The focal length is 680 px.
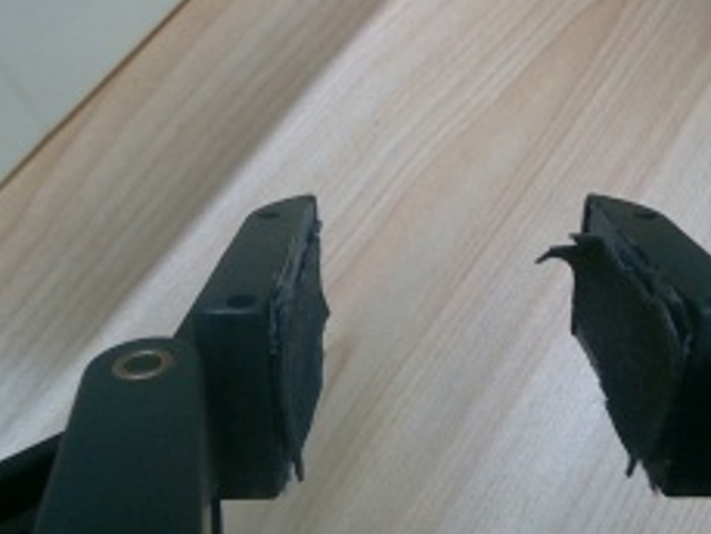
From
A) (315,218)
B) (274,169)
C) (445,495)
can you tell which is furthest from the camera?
(274,169)

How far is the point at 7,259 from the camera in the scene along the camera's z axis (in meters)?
0.166

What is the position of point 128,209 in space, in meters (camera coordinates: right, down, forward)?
(-0.056, -0.014, 0.172)

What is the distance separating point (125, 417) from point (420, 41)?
0.155 meters

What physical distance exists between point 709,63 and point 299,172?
0.131 meters

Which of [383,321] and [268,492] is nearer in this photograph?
[268,492]

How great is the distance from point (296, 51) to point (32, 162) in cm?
7.4

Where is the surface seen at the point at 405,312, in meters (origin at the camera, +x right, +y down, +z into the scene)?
(0.013, 0.011, 0.169)

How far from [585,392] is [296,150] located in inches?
3.83

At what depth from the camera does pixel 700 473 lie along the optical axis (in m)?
0.080

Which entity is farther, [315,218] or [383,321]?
[383,321]

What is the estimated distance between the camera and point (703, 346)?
74 millimetres

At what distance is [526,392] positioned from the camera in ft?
0.543

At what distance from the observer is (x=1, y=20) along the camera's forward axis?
0.433 ft

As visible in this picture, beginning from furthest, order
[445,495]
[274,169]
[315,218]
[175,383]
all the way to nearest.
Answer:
[274,169] > [445,495] > [315,218] > [175,383]

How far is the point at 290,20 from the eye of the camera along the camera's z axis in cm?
19.2

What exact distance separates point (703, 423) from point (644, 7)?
0.168 m

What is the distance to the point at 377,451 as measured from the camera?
0.159m

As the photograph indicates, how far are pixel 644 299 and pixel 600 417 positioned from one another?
92 millimetres

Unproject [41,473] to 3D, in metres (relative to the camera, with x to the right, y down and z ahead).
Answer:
(-0.033, 0.022, 0.073)

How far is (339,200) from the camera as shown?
177mm

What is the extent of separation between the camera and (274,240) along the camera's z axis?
0.317 feet

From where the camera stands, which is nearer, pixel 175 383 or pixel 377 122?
pixel 175 383
